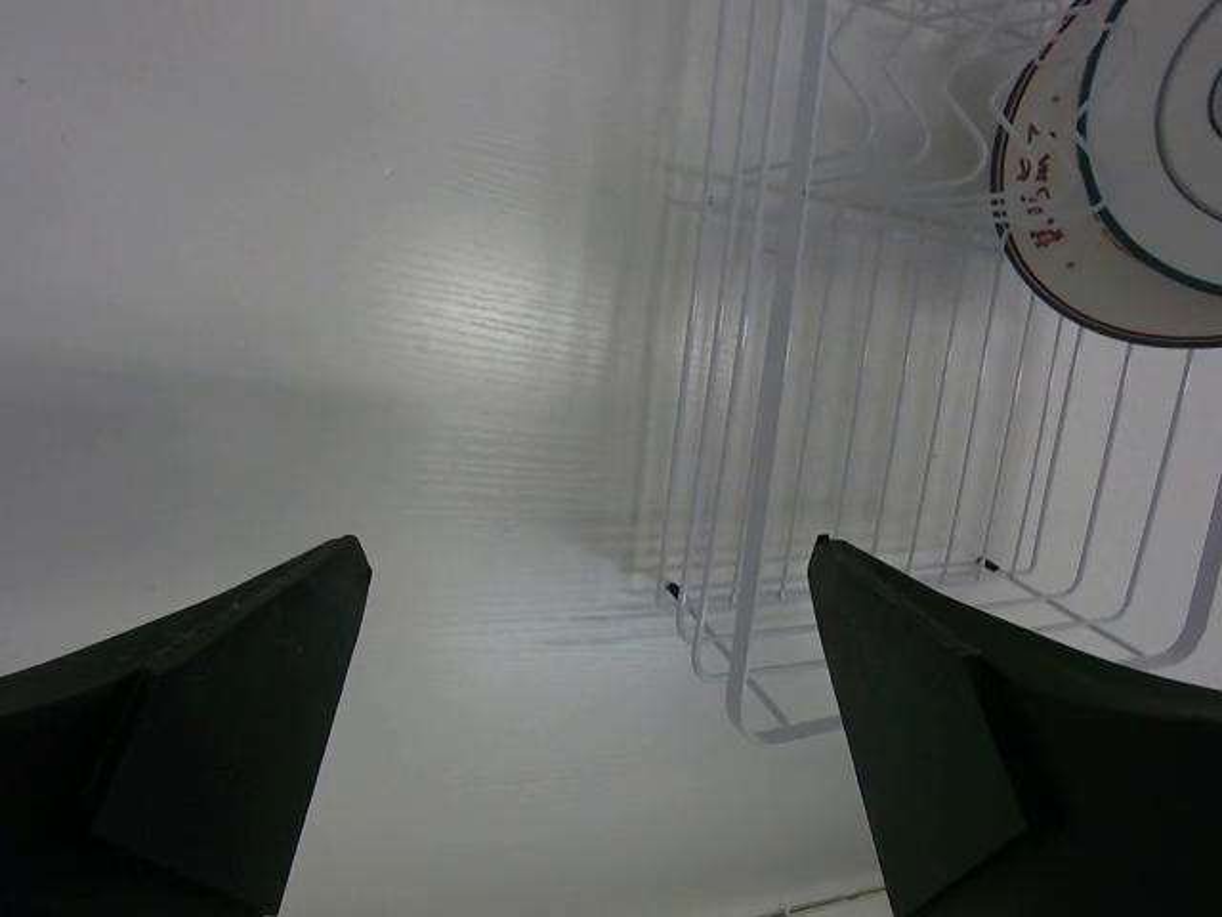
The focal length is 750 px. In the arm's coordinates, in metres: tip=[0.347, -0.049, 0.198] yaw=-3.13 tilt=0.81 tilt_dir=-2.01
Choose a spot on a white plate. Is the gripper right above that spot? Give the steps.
White plate: at (1062, 249)
Where the gripper would land: (415, 440)
Gap right in the picture ≈ 0.328 m
Gap up in the picture ≈ 0.086 m
Picture right, in the arm's axes = (cos(yaw), sin(yaw)) = (cos(-3.13), sin(-3.13)) = (-1.000, -0.012)
Picture up, in the arm's axes = (-sin(yaw), cos(yaw)) = (0.012, -1.000)
Move = gap right × picture right + gap up × picture up = 0.328 × (-1.000, -0.012) + 0.086 × (0.012, -1.000) = (-0.327, -0.090) m
Goal = tip + move = (0.347, -0.049) + (-0.327, -0.090) = (0.020, -0.139) m
Distance to move = √((-0.327)² + (-0.090)²) = 0.339 m
Lined up (within 0.02 m)? 0.339 ≥ 0.02, so no
